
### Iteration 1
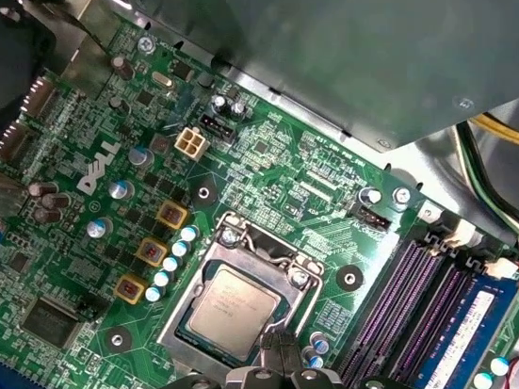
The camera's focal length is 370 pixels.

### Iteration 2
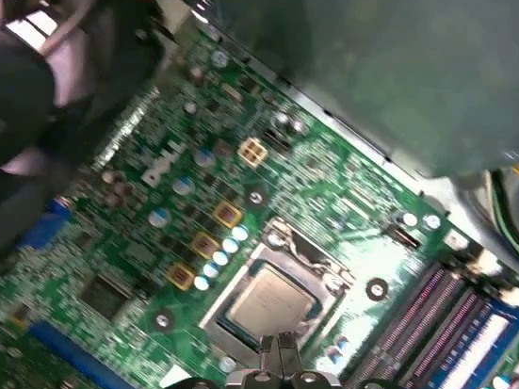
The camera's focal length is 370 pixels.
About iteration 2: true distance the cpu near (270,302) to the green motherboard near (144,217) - 74 millimeters
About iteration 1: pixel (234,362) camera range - 160 millimeters
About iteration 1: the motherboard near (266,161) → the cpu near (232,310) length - 67 millimeters
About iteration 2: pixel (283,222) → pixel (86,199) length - 97 millimeters
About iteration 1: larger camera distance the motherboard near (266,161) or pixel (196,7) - the motherboard near (266,161)
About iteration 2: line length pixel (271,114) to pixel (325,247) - 71 millimeters
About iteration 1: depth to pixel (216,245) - 162 millimeters
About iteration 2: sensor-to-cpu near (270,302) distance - 177 millimeters
